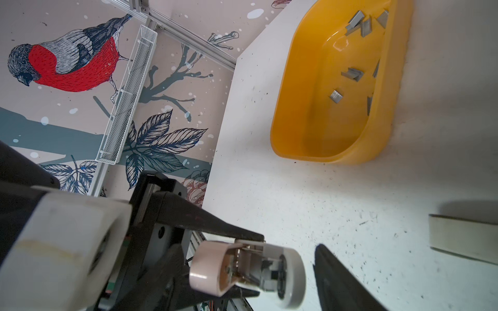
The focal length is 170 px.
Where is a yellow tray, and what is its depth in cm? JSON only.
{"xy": [320, 131], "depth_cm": 29.0}
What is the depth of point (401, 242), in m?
0.175
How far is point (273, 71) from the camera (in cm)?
48.3
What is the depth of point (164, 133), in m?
0.718
